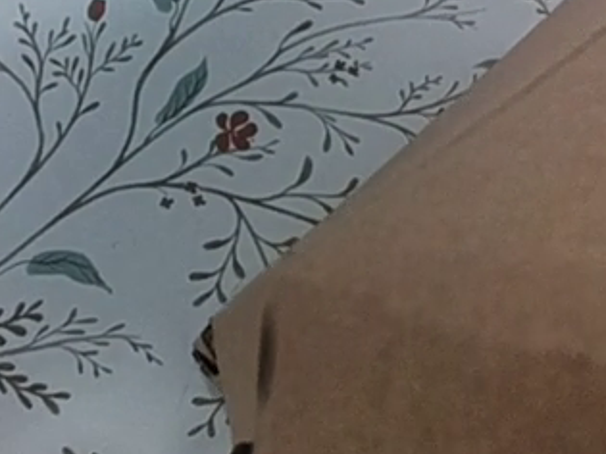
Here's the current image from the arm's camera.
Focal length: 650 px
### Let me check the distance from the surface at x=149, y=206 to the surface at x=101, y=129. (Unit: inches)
1.2 inches

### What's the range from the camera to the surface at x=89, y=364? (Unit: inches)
7.6 inches

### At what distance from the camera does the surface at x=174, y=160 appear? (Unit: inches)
8.4 inches

